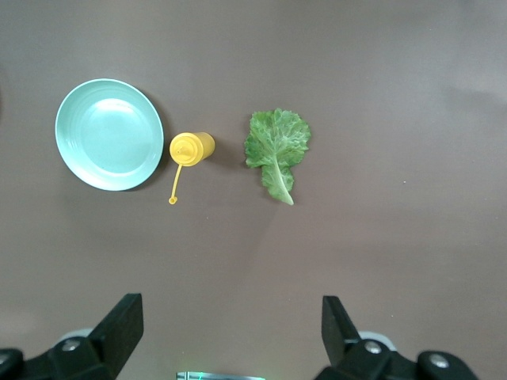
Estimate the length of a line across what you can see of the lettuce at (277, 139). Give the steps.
Real span ≈ 14.2 cm
Opposite edges: (265, 187), (285, 110)
Span in pixels = sqrt((285 - 265)^2 + (187 - 110)^2) = 80 px
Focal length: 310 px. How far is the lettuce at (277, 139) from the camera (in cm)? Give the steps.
Depth = focal length * real span / span in pixels = 310 * 14.2 / 80 = 55.0 cm
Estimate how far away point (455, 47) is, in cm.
52.1
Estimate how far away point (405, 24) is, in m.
0.517
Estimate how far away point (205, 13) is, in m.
0.525
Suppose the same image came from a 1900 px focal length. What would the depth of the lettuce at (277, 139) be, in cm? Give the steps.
Depth = focal length * real span / span in pixels = 1900 * 14.2 / 80 = 337.2 cm
